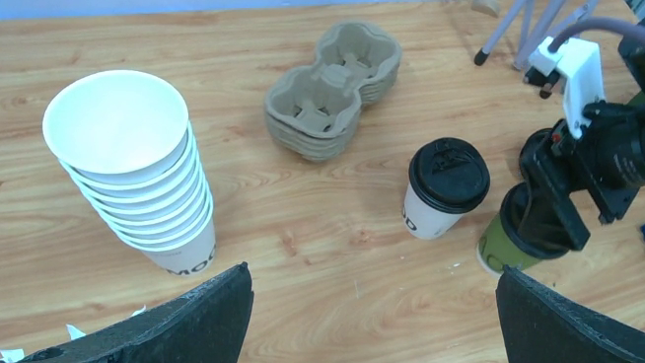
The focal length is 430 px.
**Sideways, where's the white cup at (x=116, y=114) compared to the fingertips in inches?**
7.3 to the left

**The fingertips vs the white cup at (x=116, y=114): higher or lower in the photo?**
lower

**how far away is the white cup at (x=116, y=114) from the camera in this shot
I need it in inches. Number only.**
11.8

